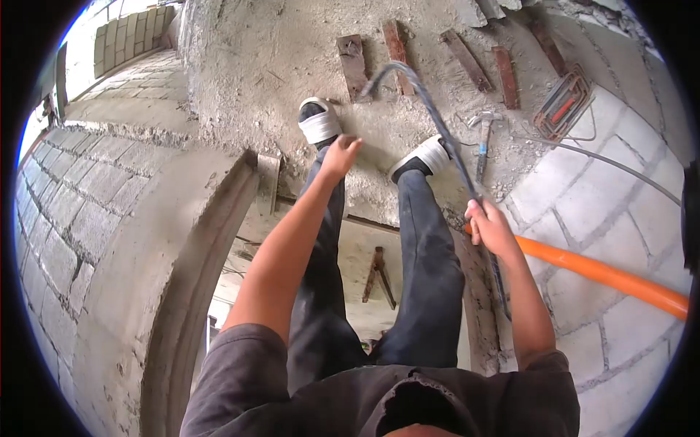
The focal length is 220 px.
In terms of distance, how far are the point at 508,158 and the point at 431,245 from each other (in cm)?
56.5

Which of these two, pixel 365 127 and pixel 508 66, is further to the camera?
pixel 365 127

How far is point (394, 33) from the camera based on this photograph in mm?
433

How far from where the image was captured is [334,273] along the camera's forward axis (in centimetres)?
45.7

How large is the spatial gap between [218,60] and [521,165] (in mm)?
1228

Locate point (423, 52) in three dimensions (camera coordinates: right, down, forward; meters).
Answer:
(0.192, -0.487, 0.496)

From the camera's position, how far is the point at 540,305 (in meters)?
0.29

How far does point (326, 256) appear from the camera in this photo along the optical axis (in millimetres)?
444

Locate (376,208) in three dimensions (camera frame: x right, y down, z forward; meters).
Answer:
(0.085, -0.047, 0.992)

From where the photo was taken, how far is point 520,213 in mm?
772

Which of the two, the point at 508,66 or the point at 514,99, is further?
the point at 514,99

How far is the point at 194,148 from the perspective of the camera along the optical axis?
692 mm

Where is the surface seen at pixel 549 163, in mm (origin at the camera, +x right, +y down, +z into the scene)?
(777, -226, 632)

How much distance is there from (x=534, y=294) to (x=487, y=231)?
0.16 m

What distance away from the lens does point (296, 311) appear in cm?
38.0

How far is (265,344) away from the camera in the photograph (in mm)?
205

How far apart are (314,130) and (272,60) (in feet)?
0.94

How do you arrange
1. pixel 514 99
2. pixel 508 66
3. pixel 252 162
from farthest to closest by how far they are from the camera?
pixel 252 162 > pixel 514 99 > pixel 508 66

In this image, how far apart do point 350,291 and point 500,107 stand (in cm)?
159.9

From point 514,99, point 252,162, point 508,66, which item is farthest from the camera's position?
point 252,162

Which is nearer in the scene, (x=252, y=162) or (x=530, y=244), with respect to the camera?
(x=530, y=244)

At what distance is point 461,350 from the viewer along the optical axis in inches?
24.61

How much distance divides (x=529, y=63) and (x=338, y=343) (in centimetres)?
97.9
